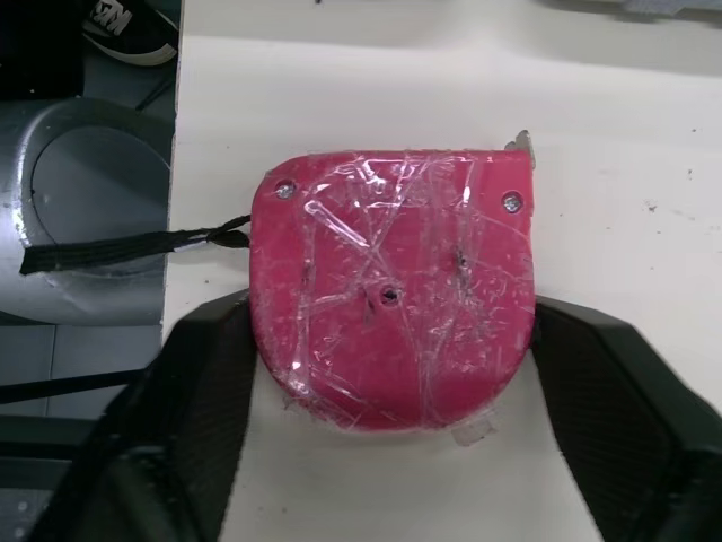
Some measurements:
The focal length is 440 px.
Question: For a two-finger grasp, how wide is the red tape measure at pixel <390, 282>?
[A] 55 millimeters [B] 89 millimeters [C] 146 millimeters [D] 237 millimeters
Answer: [A] 55 millimeters

